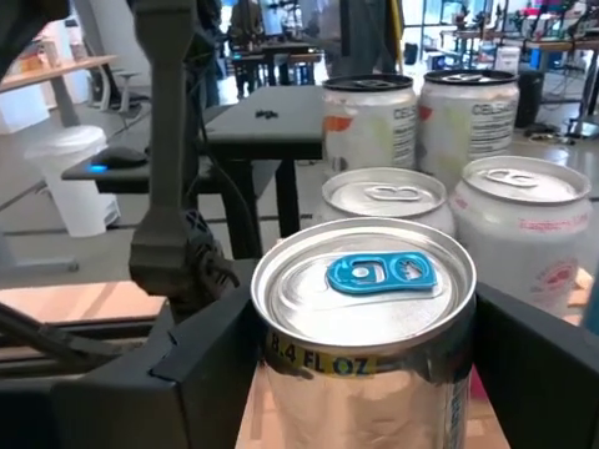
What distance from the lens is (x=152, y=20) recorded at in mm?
371

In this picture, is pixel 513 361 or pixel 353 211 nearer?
pixel 513 361

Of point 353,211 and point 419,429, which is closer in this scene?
point 419,429

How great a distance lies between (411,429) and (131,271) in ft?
1.27

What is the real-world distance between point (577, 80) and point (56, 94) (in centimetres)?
473.3

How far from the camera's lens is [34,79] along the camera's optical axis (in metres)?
2.25

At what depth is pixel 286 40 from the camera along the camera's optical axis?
3551mm

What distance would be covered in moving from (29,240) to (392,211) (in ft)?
9.98

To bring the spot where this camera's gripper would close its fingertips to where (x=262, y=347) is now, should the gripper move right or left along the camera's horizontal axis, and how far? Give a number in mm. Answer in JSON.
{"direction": "left", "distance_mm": 27}

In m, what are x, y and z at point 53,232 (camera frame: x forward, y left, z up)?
(2.726, 1.595, -0.053)

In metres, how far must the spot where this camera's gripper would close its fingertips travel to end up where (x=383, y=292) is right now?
0.02

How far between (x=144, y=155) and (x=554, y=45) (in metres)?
3.78

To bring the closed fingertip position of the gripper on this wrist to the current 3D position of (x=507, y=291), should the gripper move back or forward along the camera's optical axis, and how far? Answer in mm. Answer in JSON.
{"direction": "forward", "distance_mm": 67}

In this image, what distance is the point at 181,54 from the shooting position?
1.271 ft

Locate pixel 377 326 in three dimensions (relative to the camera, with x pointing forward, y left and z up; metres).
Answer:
(0.079, -0.016, -0.020)

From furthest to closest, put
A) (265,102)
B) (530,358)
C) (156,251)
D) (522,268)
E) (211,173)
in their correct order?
1. (265,102)
2. (211,173)
3. (156,251)
4. (522,268)
5. (530,358)

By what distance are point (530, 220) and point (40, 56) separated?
299.7 cm

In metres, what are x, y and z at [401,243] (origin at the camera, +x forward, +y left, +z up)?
(0.104, -0.027, -0.005)

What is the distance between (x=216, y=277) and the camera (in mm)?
456

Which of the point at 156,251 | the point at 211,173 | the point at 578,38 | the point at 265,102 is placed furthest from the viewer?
the point at 578,38

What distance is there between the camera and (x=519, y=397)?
0.08m

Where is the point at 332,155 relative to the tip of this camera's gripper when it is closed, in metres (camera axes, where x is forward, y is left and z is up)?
(0.125, -0.001, 0.059)

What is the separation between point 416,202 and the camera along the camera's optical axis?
0.17 metres

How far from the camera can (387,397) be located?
3.09 inches

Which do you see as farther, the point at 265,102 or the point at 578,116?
the point at 578,116

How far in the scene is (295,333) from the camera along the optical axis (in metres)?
0.08

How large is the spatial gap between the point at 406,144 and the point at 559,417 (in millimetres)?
185
